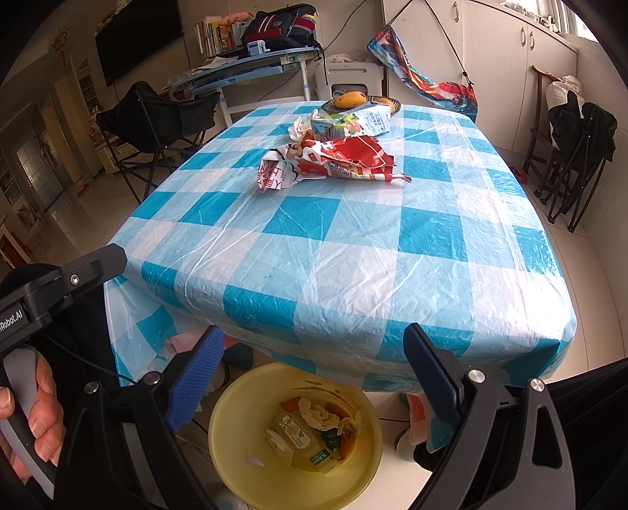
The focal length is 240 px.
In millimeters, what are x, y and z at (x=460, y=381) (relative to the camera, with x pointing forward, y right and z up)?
(65, 51, -41)

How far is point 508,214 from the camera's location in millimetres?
170

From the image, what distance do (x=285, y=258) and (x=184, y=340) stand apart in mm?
258

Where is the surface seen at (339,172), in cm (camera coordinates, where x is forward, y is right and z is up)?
(20.9, 2.3, 8.3)

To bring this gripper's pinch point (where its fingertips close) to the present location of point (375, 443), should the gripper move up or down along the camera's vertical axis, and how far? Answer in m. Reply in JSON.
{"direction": "down", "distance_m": 0.164}

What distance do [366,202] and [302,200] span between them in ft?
0.189

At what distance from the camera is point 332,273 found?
0.512 feet

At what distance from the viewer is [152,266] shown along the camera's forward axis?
184 mm

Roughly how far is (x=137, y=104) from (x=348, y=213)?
1.028 meters

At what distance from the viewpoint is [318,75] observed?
972 millimetres

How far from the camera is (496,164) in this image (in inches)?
9.00

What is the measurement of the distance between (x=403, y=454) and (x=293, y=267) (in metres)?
0.444

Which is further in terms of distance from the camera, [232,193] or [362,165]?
[232,193]

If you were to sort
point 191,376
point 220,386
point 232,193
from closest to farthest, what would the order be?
point 191,376 < point 232,193 < point 220,386

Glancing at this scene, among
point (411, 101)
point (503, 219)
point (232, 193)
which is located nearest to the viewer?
point (503, 219)

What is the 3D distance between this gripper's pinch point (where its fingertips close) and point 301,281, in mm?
36

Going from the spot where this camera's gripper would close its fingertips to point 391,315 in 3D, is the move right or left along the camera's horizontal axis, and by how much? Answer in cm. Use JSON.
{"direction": "right", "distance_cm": 4.3}

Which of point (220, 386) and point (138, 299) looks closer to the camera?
point (138, 299)

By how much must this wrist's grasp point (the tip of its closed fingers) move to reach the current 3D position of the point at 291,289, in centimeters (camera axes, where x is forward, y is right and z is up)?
(2.2, -1.5, 2.0)

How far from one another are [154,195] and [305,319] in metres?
0.285

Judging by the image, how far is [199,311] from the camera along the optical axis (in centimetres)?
17.9

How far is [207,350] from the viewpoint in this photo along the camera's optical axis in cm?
8.9

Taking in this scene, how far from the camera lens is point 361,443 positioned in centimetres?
35.8

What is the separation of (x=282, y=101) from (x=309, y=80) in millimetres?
195

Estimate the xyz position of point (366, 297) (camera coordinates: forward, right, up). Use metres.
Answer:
(0.140, 0.031, -0.020)

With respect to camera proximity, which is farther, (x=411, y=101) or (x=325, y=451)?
(x=411, y=101)

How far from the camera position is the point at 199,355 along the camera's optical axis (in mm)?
82
